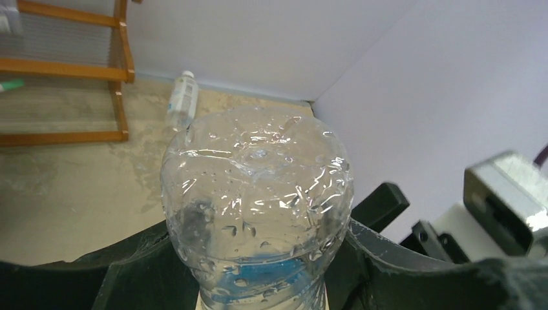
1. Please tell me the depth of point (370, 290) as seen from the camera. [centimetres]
6.5 centimetres
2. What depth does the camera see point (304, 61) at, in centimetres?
82.0 centimetres
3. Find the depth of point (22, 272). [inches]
1.6 inches
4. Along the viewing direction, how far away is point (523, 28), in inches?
21.9 inches
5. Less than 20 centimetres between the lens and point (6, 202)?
no
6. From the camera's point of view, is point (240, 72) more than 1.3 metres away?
no
